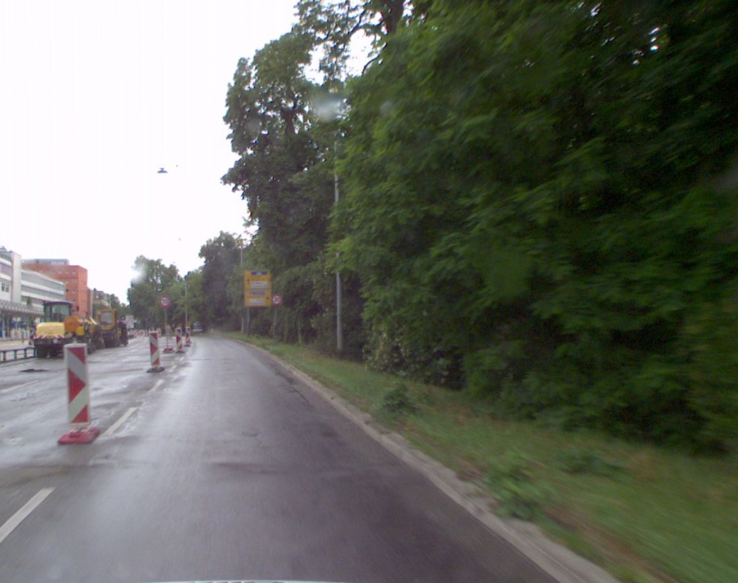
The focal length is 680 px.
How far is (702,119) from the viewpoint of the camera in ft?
32.8

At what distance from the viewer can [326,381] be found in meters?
14.6

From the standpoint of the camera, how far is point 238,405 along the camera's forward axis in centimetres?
1167

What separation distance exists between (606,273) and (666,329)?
1203 millimetres

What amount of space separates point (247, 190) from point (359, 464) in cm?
4107

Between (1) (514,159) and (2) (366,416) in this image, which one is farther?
(1) (514,159)

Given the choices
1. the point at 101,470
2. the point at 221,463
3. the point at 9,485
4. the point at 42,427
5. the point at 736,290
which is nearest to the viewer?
the point at 9,485

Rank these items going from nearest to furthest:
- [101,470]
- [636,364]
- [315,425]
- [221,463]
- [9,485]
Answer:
[9,485] < [101,470] < [221,463] < [315,425] < [636,364]

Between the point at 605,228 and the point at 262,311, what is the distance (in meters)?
55.0

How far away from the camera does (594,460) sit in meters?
7.30

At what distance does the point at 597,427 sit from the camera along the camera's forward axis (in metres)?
10.8

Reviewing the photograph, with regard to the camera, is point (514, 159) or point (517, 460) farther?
point (514, 159)

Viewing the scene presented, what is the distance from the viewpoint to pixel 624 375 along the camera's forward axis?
11.1 meters

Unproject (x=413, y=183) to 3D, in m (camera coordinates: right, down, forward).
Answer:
(0.61, -1.83, 12.36)

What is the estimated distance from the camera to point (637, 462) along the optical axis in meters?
7.78

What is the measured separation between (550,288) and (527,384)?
151 centimetres

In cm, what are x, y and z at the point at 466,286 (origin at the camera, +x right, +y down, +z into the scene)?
(157, -5, 1293)

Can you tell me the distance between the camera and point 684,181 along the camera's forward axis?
11.5 meters

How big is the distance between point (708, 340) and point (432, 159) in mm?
4589

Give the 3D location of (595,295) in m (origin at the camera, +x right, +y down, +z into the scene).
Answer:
(3.05, 0.09, 10.71)

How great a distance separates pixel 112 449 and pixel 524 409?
681 cm

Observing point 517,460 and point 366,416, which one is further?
point 366,416

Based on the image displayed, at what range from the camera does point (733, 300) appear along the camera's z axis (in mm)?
9271
